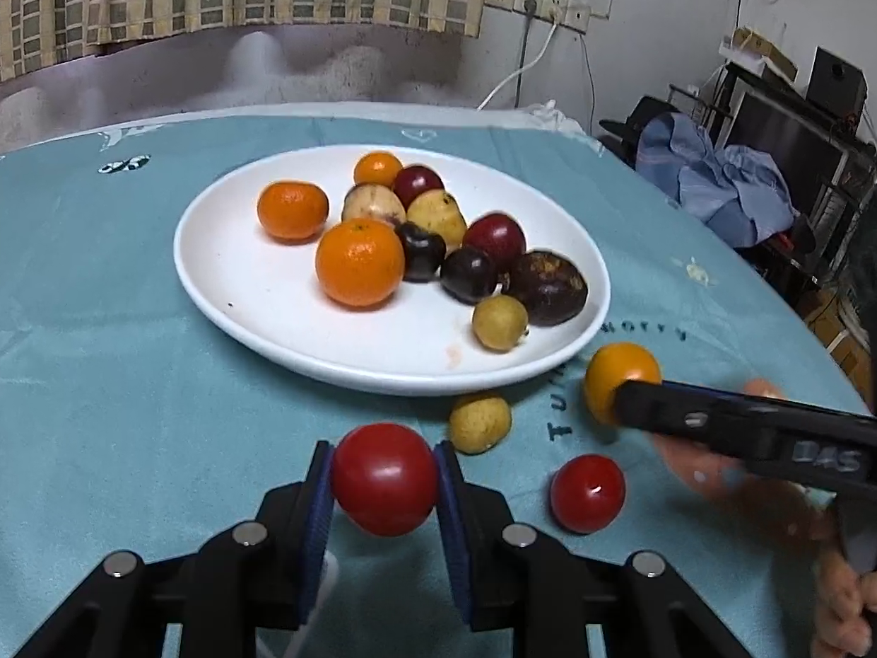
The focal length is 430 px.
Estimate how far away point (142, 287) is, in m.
0.23
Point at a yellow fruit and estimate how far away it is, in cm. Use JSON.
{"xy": [480, 422], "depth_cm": 16.8}
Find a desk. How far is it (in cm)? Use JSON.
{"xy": [30, 388], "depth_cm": 16.3}
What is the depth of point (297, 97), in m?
0.90
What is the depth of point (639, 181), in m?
0.43
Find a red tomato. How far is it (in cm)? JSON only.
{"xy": [384, 478], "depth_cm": 10.1}
